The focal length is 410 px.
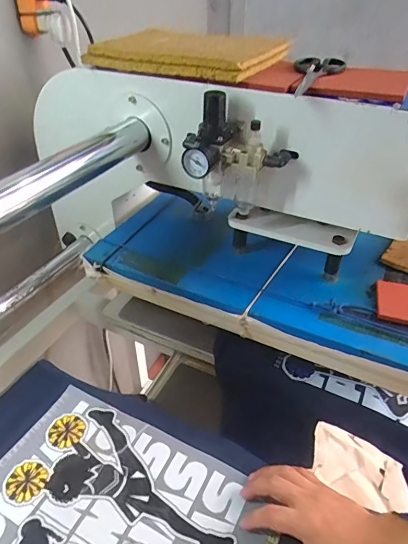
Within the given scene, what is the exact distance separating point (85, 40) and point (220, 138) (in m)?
0.45

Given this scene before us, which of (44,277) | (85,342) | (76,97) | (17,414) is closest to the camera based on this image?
(17,414)

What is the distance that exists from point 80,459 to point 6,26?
758mm

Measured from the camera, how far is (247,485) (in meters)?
0.47

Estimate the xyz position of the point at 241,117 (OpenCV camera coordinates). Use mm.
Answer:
(49, -204, 539)

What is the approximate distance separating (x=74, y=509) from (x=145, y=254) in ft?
1.22

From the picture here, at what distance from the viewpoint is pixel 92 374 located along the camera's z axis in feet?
4.36

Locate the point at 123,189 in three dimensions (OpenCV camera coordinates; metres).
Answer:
(-0.144, -0.149, 0.731)

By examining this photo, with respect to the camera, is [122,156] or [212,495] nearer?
[212,495]

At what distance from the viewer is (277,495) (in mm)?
447

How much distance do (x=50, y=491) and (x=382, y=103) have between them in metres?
0.60

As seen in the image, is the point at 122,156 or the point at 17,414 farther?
the point at 122,156

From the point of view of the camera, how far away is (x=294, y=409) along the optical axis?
62.8 cm

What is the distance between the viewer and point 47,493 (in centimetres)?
48.7

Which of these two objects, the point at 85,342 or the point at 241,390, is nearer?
the point at 241,390

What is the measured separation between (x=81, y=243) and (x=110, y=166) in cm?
21.9

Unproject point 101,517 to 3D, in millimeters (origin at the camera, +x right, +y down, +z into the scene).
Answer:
(-117, 280, 465)

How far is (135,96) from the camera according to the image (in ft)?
1.95

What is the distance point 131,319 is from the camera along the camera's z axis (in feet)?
2.42

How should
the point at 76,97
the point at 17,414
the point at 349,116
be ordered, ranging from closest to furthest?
the point at 349,116 → the point at 17,414 → the point at 76,97

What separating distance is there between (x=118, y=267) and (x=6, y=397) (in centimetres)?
25.6

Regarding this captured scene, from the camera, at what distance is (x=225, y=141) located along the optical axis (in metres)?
0.52

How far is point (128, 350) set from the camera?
1347 millimetres
